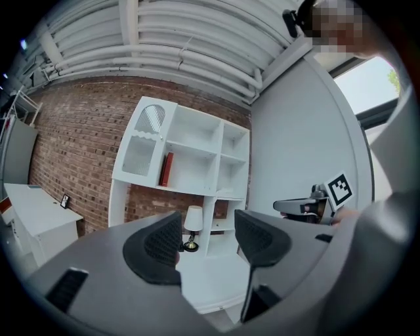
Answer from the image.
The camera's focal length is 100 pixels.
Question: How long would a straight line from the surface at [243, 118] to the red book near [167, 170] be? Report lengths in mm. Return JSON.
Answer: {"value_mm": 1276}

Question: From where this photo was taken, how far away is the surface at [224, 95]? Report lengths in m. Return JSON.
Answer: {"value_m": 1.277}

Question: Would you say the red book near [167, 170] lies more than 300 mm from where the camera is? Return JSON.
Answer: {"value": true}

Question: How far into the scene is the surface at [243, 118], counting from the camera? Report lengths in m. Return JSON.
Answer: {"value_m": 1.337}

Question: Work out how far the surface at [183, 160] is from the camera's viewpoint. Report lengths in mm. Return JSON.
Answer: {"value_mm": 891}

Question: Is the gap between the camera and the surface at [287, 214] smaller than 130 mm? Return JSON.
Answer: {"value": false}

